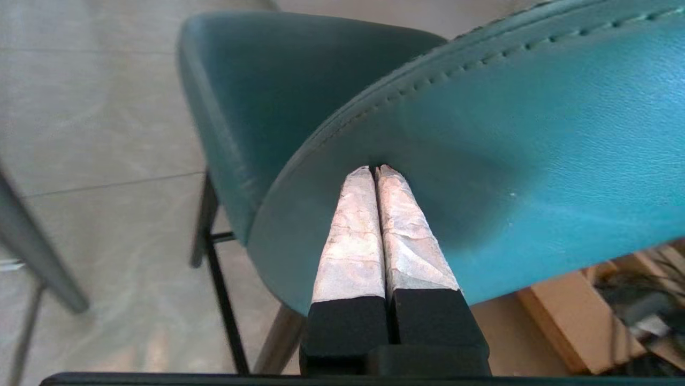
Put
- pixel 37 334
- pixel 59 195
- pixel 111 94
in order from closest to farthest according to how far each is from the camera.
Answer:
1. pixel 37 334
2. pixel 59 195
3. pixel 111 94

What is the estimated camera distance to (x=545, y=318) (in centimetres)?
96.4

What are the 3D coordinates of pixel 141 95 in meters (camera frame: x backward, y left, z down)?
(-1.147, 0.670, -0.336)

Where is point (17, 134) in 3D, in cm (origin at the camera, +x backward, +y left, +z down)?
(-91.8, 87.0, -16.5)

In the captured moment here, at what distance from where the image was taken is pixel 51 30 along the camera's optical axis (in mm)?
1217

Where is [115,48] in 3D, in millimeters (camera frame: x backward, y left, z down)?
(-1260, 834, -542)

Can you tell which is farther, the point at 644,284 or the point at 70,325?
the point at 644,284

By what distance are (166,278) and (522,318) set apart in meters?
0.978

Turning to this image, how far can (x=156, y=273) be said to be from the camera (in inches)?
31.36

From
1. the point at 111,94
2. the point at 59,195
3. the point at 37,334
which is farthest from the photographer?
the point at 111,94

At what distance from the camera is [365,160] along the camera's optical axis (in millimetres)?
142

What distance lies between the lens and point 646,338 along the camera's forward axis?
2.631ft

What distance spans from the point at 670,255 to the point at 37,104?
184.7cm

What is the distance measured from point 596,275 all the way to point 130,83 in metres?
1.566

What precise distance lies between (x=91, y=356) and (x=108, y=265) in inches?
7.72

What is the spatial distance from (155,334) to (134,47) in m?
1.096

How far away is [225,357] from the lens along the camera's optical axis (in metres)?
0.725

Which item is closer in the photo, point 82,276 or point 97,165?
point 82,276

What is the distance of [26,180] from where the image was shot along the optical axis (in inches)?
33.20

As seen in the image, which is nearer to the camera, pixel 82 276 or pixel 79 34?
pixel 82 276

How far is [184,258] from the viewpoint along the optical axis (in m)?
0.838

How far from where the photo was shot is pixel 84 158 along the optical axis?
0.933 metres

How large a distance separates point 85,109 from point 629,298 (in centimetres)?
161.4
